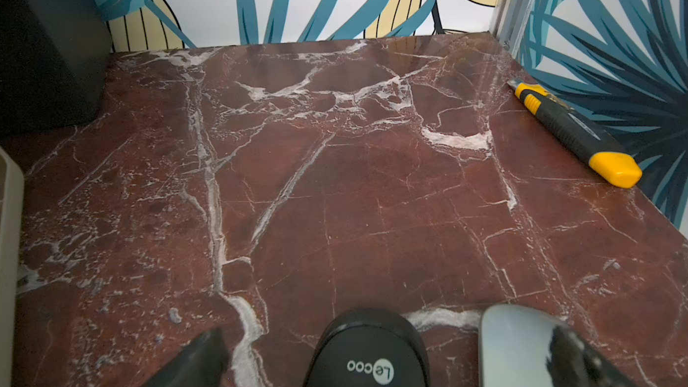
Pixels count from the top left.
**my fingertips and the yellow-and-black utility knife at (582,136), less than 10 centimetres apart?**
Nope

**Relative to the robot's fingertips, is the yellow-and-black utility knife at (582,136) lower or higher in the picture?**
Higher

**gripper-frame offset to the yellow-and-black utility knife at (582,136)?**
Right: 16.9 centimetres, down: 2.8 centimetres, forward: 20.4 centimetres

